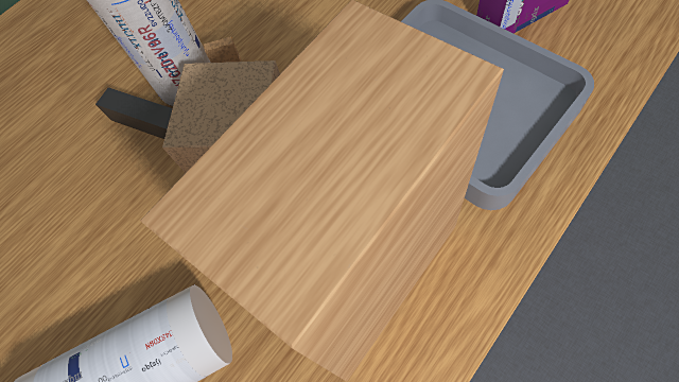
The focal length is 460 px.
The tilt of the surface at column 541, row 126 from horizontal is 0 degrees.
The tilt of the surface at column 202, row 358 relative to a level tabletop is 53 degrees.
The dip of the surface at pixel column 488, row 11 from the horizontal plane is 90 degrees.
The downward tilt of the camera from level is 63 degrees.
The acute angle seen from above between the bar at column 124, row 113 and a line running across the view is 24 degrees.
